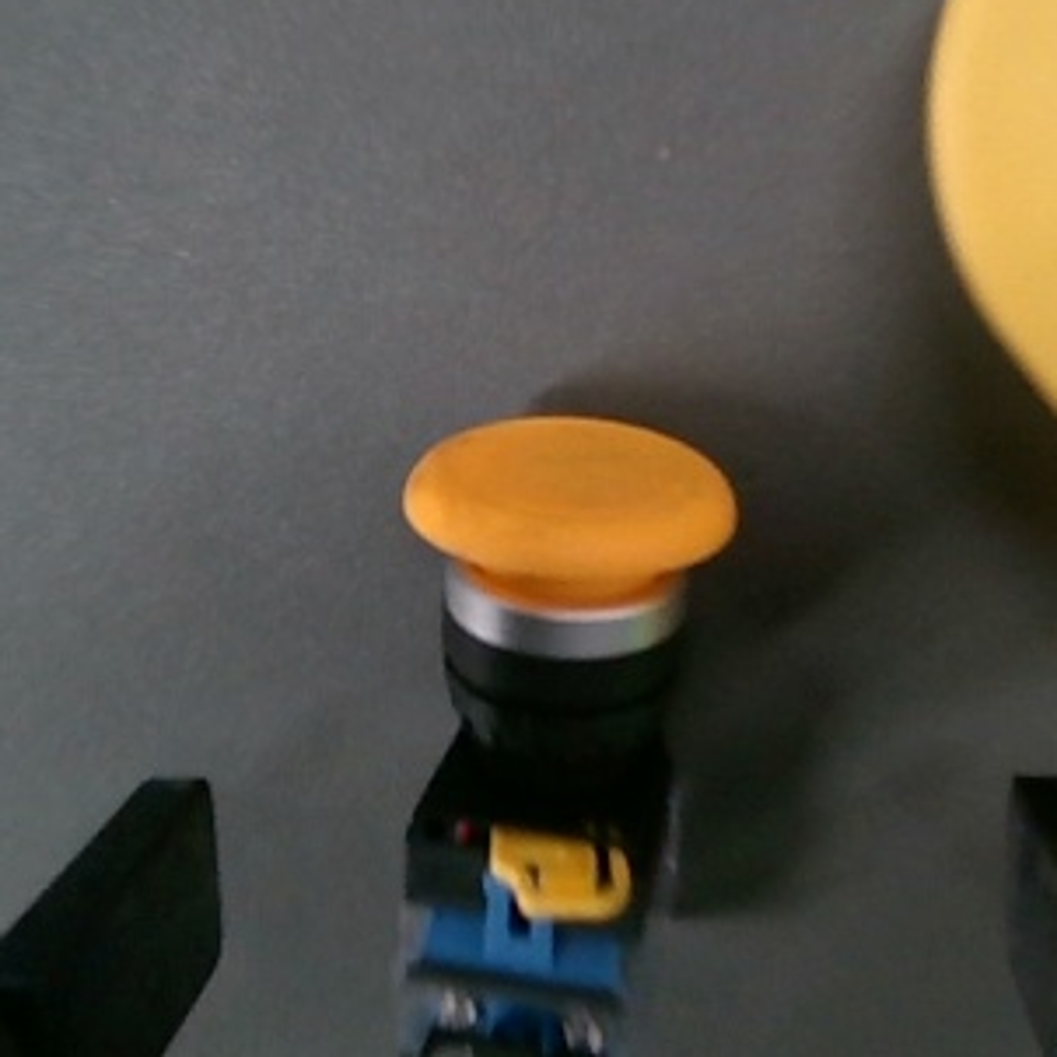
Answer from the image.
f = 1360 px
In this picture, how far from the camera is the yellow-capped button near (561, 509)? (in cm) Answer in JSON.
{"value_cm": 15}
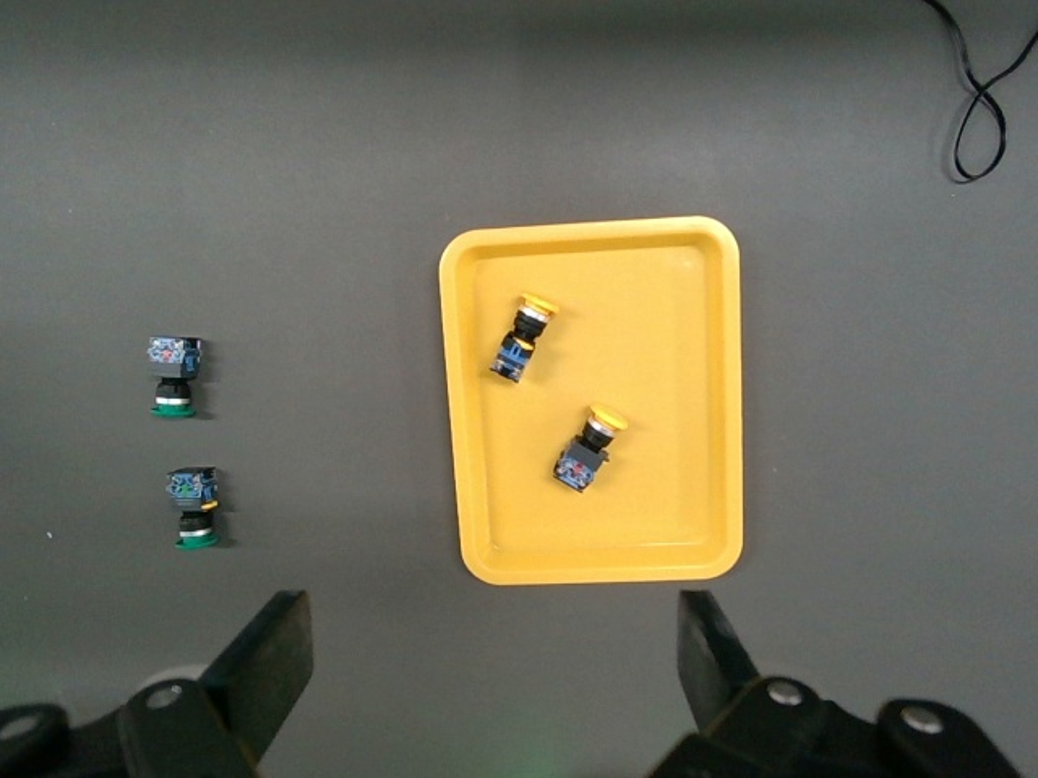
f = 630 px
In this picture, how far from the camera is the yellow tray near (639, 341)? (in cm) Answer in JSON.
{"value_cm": 59}
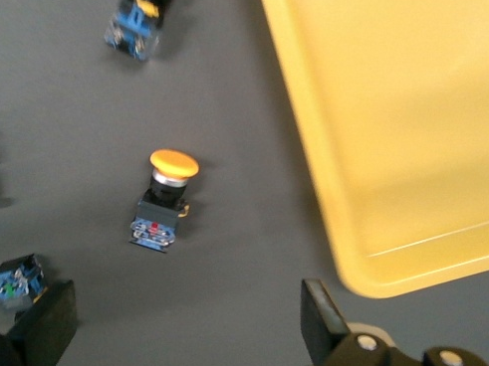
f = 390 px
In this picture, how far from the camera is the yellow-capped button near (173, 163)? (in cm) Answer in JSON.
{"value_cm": 31}
